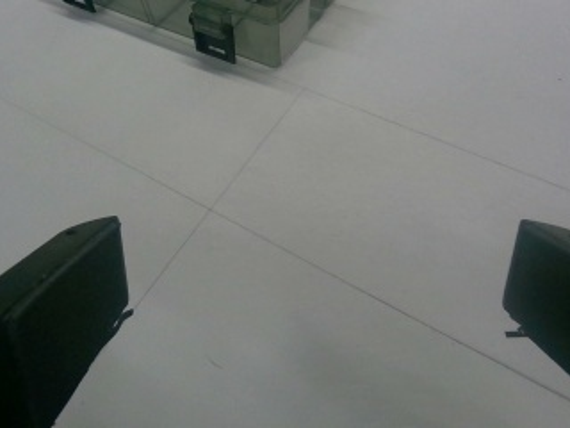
<question>Which would the camera see as farther away: the surface at (335, 22) or the surface at (182, 368)? Return JSON.</question>
<answer>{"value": "surface at (335, 22)"}</answer>
<question>Say the depth of the surface at (419, 118). (Unit: cm) Return JSON.</question>
<answer>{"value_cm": 21.2}</answer>
<question>Say whether the surface at (392, 223) is located less than 7.4 centimeters from the camera that shot this. Return JSON.</question>
<answer>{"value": false}</answer>
<question>How far apart are the surface at (203, 47) and the surface at (419, 118) in real space, point to point in cm? Return JSON.</question>
<answer>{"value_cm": 13.3}</answer>
<question>Depth estimate for the surface at (203, 47), please. (Unit: cm) Return JSON.</question>
<answer>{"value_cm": 23.1}</answer>
<question>Camera distance of the surface at (305, 123) in cm? Return JSON.</question>
<answer>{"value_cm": 21.3}</answer>
<question>Looking at this photo, what's the depth of the surface at (239, 84) in cm? Return JSON.</question>
<answer>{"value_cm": 22.9}</answer>
<question>Can you measure the surface at (182, 368) to the surface at (335, 22) in cm? Return JSON.</question>
<answer>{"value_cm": 22.4}</answer>
